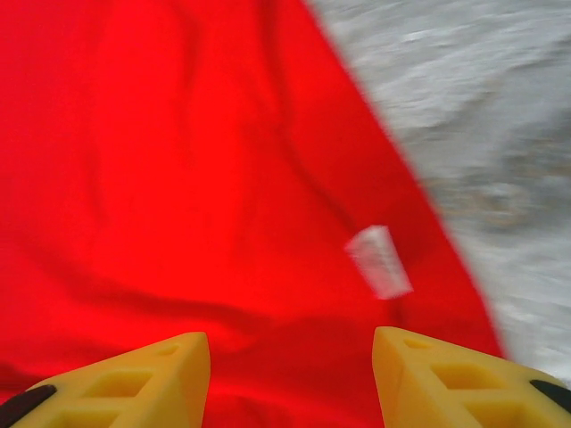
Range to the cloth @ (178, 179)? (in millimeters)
221mm
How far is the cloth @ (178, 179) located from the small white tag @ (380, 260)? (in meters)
0.132m
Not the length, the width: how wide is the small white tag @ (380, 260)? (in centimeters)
2.0cm
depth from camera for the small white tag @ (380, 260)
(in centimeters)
17.6cm
